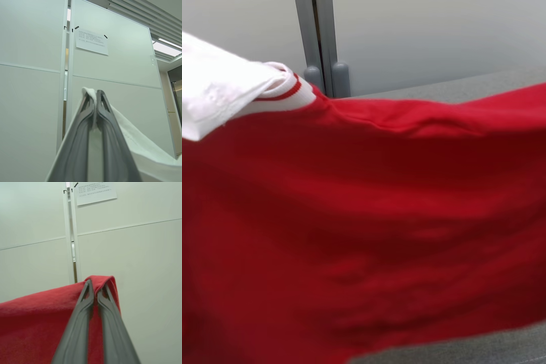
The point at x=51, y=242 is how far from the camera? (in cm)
87.1 centimeters
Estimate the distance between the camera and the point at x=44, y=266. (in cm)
84.4 centimeters
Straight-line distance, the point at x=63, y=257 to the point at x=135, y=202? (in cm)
63.2 centimeters
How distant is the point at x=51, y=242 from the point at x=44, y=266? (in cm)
18.2 centimeters
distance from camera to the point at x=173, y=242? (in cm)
78.3 centimeters
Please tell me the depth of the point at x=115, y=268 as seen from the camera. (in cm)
80.7 centimeters
